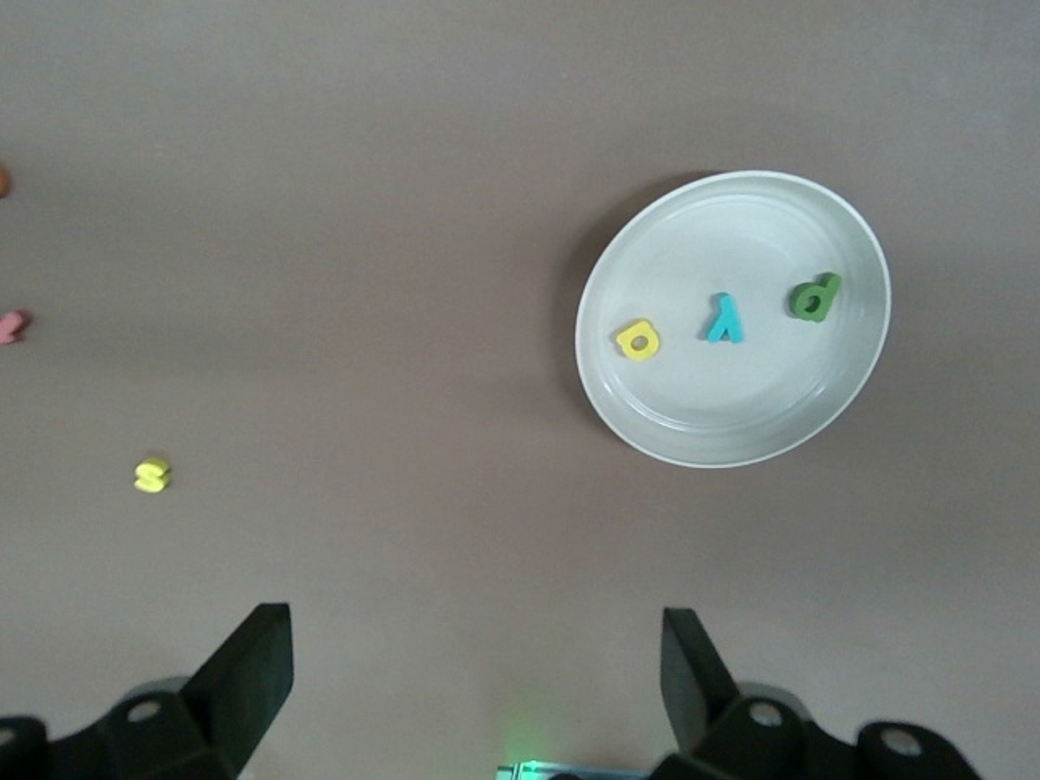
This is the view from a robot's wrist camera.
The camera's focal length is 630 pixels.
* **the beige plate at (650,415) span across (inches):** 8
